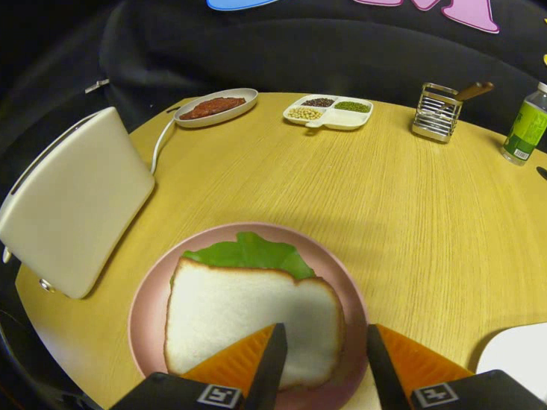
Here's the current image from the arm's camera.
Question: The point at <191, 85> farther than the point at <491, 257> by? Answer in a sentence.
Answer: From the camera, the point at <191, 85> is more distant than the point at <491, 257> by 0.522 metres.

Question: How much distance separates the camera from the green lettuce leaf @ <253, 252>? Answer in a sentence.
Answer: The distance from the camera to the green lettuce leaf @ <253, 252> is 0.208 metres.

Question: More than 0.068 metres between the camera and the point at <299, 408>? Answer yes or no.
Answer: yes

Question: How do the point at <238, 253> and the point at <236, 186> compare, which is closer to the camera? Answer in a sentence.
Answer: The nearer to the camera, of the point at <238, 253> and the point at <236, 186>, is the point at <238, 253>.

